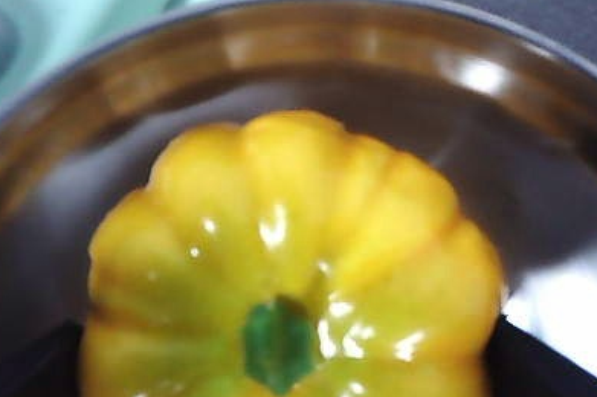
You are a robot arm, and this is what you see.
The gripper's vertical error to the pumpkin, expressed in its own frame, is 0.016 meters up.
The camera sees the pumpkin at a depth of 0.099 meters.
